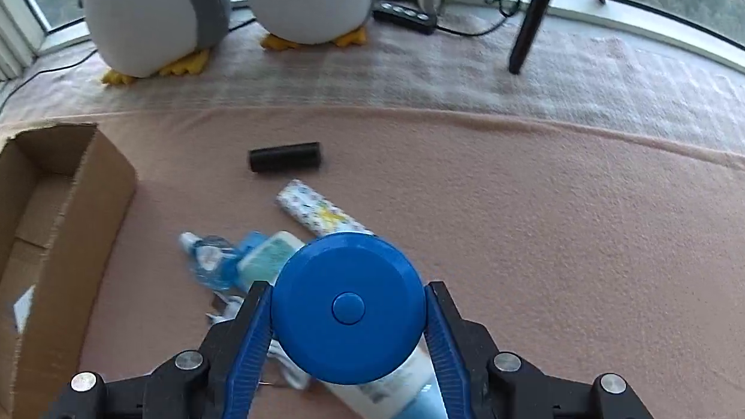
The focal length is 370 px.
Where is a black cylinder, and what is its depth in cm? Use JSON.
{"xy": [286, 157], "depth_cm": 25.6}
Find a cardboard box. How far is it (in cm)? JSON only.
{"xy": [46, 222], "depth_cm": 26.5}
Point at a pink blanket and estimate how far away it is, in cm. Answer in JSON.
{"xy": [585, 234], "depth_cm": 21.2}
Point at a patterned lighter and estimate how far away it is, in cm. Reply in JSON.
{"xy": [322, 216], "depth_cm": 23.1}
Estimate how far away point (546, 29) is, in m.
0.330
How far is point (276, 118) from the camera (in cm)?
29.4
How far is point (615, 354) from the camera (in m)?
0.168
